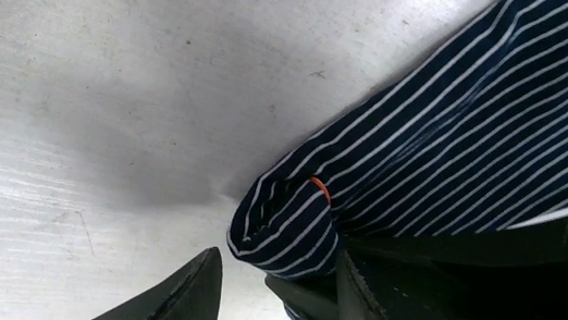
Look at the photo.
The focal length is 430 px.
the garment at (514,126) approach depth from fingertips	6.1 cm.
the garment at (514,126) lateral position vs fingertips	Right by 10.0 cm.
